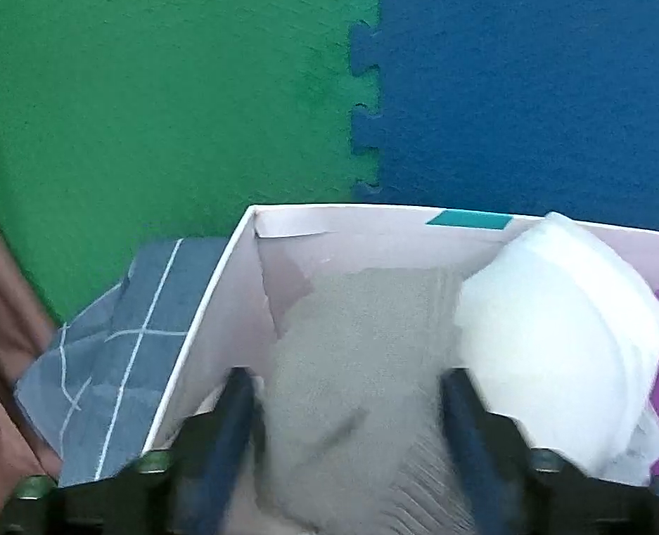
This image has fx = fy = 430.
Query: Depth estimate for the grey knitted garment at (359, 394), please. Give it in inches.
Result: It's roughly 4.1 inches from the lens.
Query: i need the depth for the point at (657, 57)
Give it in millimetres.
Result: 262 millimetres from the camera.
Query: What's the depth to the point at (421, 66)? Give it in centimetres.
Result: I'd say 32.7 centimetres.
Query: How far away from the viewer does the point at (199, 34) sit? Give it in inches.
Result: The camera is 12.9 inches from the point at (199, 34).
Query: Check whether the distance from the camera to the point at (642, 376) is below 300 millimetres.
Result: Yes
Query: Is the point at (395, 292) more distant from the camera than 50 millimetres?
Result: Yes
